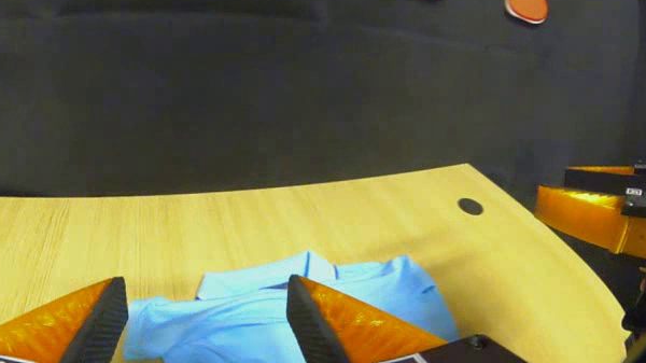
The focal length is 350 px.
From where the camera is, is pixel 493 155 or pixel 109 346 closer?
pixel 109 346

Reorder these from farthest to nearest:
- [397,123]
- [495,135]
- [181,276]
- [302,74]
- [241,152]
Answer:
[495,135] → [397,123] → [241,152] → [302,74] → [181,276]

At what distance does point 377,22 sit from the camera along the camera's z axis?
415 mm

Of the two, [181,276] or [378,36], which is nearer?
[181,276]

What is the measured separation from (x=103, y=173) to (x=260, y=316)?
0.316 m

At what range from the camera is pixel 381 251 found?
0.491 metres

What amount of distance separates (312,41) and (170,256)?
360 mm

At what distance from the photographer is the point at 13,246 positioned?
1.039 feet

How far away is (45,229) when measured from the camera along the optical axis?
0.364 meters

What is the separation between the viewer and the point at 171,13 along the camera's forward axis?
31.0 centimetres

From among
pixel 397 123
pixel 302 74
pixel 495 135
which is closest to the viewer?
pixel 302 74

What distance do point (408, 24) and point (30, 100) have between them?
53.1 cm

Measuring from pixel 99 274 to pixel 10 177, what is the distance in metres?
0.238

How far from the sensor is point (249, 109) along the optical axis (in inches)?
17.24

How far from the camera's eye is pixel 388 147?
602 mm

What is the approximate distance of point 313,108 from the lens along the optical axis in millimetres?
475

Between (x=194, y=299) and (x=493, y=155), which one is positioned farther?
(x=493, y=155)

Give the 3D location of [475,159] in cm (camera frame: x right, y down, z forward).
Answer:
(37.4, -4.3, 77.3)

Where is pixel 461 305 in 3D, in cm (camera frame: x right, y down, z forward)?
(20.2, 18.9, 41.6)

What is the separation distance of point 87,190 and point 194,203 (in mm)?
170

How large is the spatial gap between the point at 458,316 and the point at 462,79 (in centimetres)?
42.7

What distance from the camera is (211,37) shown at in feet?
1.140

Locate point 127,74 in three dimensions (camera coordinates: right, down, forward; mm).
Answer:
(-225, -143, 338)
